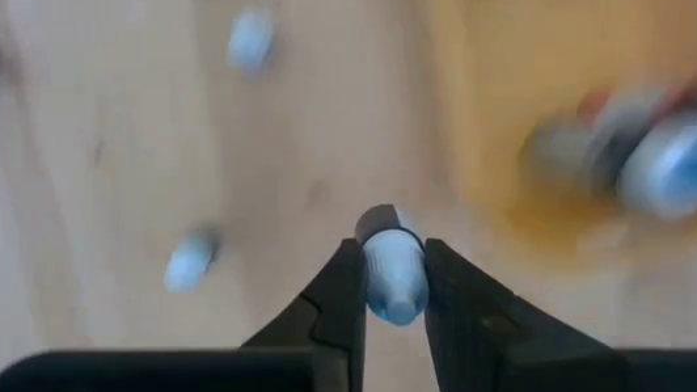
Please report the distance between the lens and pixel (x=398, y=34).
[1] 231 mm
[2] 331 mm
[3] 475 mm

1

What depth does the camera see pixel (x=633, y=333) at?
[1] 270 mm
[2] 124 mm
[3] 57 mm
[4] 26 mm

1

Report the depth value at pixel (x=92, y=207).
[1] 89 mm
[2] 231 mm
[3] 143 mm
[4] 373 mm

2

What's the z-distance of pixel (x=250, y=247) from the camera?
[1] 139 mm
[2] 417 mm
[3] 80 mm
[4] 241 mm

4

Quick one: depth of pixel (x=144, y=327)?
[1] 240 mm
[2] 78 mm
[3] 136 mm
[4] 44 mm

1

From this vantage point, how far off is pixel (x=414, y=16)?
[1] 230 mm
[2] 471 mm

1

